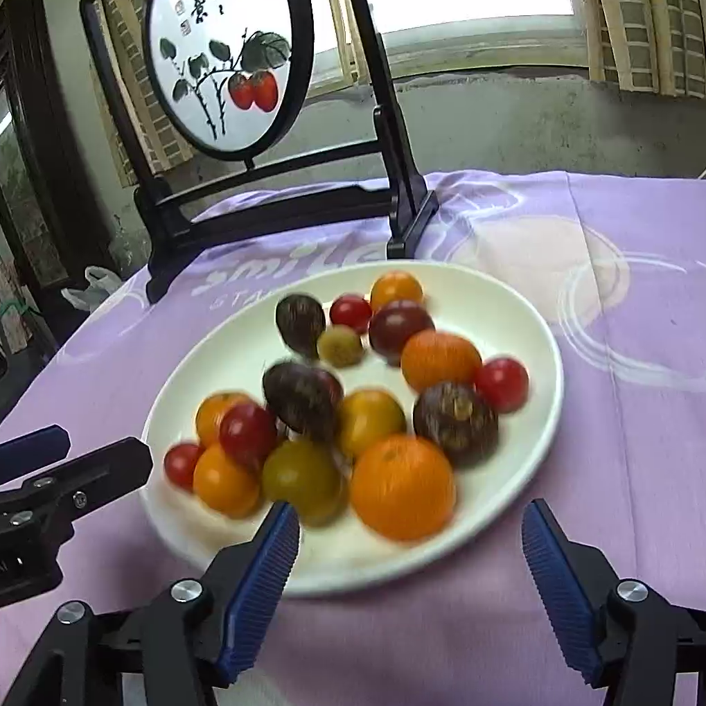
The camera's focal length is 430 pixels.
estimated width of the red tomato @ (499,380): 2.9 cm.
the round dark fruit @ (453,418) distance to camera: 19.9 cm.
